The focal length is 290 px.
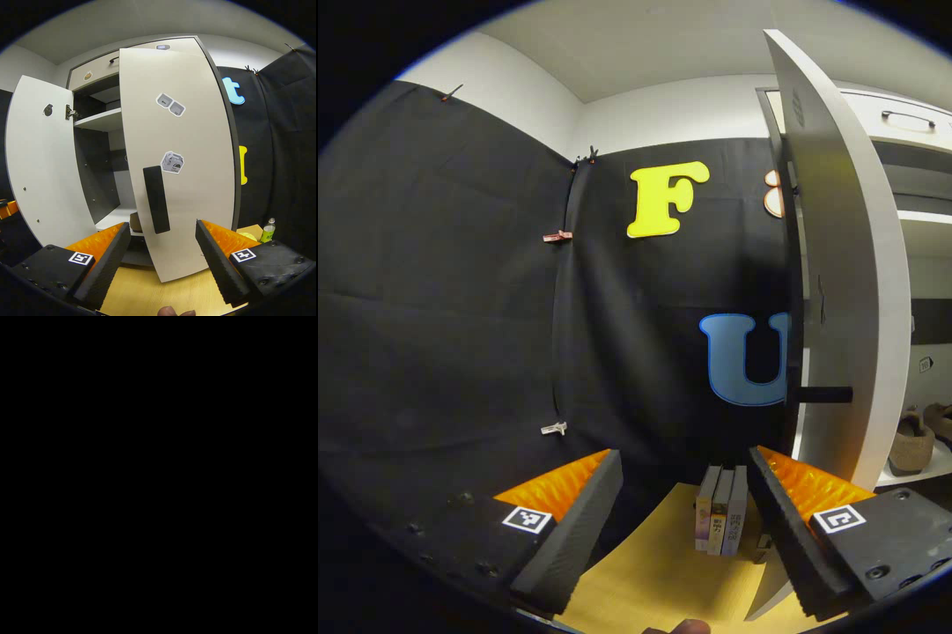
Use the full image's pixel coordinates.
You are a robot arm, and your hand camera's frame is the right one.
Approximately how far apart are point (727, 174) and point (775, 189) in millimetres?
182

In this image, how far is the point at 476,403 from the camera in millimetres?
633

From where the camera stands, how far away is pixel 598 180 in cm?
102.4

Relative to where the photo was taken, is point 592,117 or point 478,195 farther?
point 592,117

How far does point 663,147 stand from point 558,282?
0.741m

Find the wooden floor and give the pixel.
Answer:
(660, 577)

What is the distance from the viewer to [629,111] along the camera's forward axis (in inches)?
42.81

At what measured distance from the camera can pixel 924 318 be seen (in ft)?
1.237

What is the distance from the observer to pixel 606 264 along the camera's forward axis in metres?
0.963

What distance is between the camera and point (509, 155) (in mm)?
734

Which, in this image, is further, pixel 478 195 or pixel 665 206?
pixel 665 206

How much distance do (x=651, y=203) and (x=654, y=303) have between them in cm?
41.3

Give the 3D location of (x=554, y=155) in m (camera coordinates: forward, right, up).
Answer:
(0.917, -0.355, 0.724)

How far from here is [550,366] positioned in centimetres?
88.1

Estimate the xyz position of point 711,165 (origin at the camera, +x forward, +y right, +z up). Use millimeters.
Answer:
(869, 256, 640)

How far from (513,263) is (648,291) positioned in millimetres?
449

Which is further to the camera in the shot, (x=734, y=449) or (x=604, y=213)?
(x=604, y=213)

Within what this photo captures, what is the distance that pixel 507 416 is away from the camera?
0.703 meters
